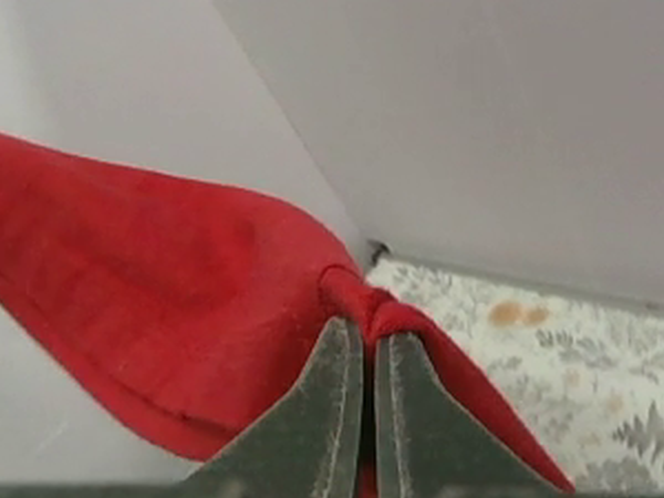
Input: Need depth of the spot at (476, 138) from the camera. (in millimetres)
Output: around 898 mm
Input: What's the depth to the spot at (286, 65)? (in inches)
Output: around 41 in
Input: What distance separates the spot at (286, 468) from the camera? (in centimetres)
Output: around 8 cm
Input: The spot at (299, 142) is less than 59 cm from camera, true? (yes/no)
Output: no
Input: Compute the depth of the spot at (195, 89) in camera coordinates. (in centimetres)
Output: around 103 cm
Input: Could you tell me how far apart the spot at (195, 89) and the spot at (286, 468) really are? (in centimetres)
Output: around 98 cm
